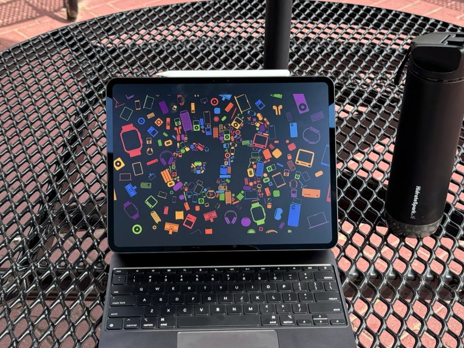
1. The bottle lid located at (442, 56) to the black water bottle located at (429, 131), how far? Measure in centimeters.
That's roughly 9.4 centimeters.
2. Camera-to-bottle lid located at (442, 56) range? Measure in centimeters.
Maybe 101.0 centimeters.
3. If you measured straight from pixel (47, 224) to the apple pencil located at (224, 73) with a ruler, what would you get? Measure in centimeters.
approx 31.1 centimeters
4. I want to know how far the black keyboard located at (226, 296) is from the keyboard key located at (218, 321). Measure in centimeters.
3.9 centimeters
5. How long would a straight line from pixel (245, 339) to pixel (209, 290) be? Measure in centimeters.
Around 8.6 centimeters, point to point.
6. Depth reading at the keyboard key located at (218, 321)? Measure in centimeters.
Roughly 102.0 centimeters from the viewpoint.
